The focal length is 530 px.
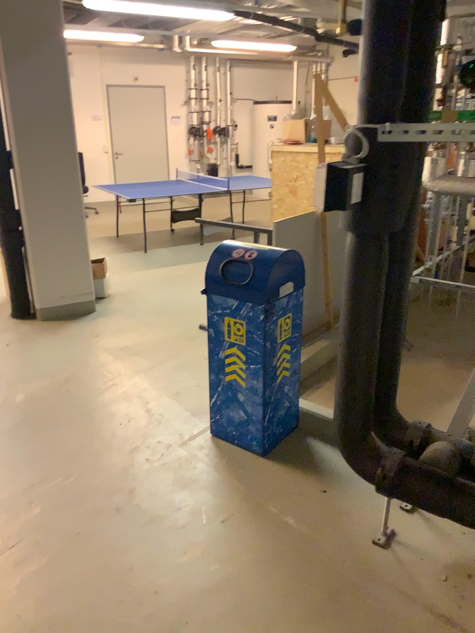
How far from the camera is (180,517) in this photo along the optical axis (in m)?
2.35

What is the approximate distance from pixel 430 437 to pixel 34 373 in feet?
8.65

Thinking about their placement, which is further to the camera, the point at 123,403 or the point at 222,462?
the point at 123,403

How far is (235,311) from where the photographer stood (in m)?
2.59

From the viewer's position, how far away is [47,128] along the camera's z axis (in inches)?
165

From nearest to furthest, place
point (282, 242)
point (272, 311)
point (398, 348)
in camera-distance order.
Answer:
point (398, 348)
point (272, 311)
point (282, 242)

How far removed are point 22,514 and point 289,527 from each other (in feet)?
3.91

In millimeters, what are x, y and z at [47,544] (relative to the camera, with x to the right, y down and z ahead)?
(-792, 980, 2201)

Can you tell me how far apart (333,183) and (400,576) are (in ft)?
4.95

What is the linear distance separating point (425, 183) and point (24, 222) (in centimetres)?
318

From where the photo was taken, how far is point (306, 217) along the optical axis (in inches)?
156

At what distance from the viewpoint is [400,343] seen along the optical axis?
2.25 m

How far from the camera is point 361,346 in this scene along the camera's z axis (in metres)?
1.98

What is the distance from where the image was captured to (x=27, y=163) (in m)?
4.27

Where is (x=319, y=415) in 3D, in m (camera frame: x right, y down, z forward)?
(0.48, 0.62, 3.06)

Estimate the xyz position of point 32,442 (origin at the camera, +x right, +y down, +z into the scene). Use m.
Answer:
(-1.11, 0.73, 2.87)

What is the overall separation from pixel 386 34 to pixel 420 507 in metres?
1.67

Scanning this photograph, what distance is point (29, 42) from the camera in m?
3.97

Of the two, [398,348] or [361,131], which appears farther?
[398,348]

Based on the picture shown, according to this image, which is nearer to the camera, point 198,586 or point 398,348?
point 198,586

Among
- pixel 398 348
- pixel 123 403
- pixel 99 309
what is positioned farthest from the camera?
pixel 99 309

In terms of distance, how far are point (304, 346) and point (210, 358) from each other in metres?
1.27

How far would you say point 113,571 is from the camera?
2062 mm
